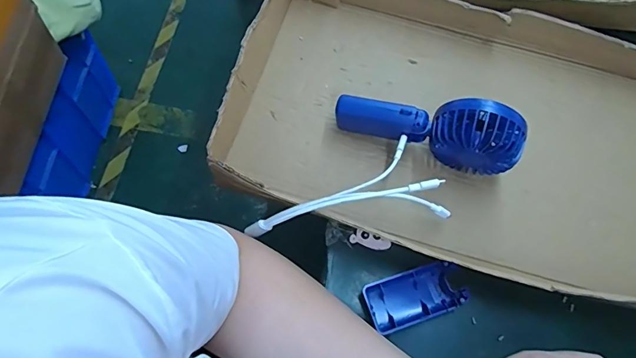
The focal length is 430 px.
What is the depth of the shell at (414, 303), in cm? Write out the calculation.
Edge pixels: (373, 325), (466, 290)
Physical span ≈ 9.3 cm
Span in pixels = sqrt((466 - 373)^2 + (325 - 290)^2) = 99 px
Depth = focal length * physical span / span in pixels = 430 * 9.3 / 99 = 40.4 cm
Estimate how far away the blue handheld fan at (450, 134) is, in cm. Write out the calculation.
Edge pixels: (335, 115), (525, 142)
Physical span ≈ 19.8 cm
Span in pixels = sqrt((525 - 335)^2 + (142 - 115)^2) = 192 px
Depth = focal length * physical span / span in pixels = 430 * 19.8 / 192 = 44.3 cm
